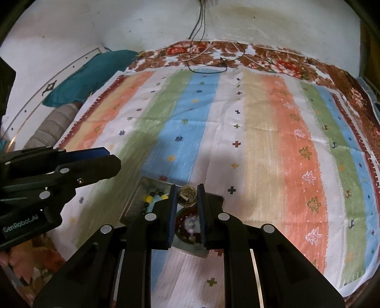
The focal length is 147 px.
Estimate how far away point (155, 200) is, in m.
0.262
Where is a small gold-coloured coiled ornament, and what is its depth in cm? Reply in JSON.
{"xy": [187, 196], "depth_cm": 12.0}
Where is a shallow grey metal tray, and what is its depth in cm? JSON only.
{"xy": [152, 187], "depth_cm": 25.7}
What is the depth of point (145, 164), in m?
0.330
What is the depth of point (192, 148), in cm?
34.2
